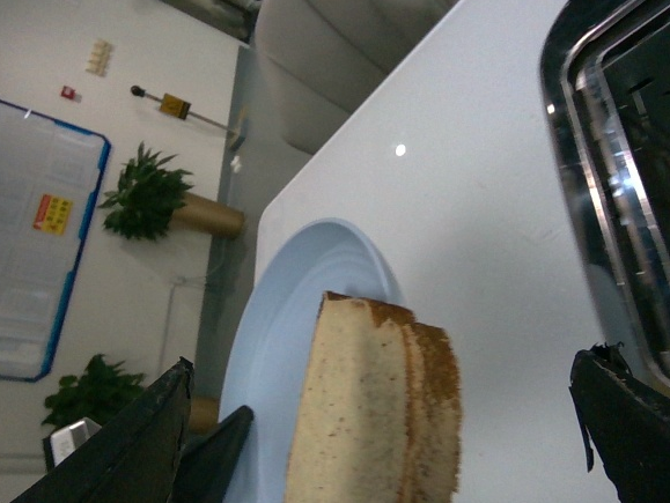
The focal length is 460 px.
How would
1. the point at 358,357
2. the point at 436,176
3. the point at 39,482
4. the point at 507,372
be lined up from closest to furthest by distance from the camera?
the point at 39,482, the point at 358,357, the point at 507,372, the point at 436,176

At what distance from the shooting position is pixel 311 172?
896mm

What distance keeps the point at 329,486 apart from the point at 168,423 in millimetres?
100

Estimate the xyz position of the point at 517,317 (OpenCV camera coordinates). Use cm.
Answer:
(17.4, 6.3, 44.0)

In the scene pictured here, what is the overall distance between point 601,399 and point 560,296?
35.2 cm

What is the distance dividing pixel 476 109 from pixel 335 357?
46.3 cm

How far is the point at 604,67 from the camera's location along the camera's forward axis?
0.22 m

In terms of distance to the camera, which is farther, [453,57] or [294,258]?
[453,57]

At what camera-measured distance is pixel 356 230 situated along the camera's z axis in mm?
221

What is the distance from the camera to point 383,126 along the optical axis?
0.73m

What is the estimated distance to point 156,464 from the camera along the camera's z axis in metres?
0.08

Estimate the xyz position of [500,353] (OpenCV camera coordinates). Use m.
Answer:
(0.160, 0.099, 0.446)

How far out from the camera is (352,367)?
173mm

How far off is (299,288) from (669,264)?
0.679 feet

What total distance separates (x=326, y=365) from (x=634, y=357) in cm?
11.8

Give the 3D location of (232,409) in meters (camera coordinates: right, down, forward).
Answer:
(-0.073, 0.112, 0.319)

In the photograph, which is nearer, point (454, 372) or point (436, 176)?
point (454, 372)

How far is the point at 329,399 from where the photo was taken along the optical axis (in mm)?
184

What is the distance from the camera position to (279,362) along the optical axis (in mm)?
311

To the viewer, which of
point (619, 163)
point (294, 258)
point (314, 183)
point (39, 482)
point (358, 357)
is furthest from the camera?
point (314, 183)

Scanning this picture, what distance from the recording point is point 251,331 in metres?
0.33

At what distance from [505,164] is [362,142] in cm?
31.1

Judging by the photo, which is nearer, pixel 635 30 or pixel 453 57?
pixel 635 30
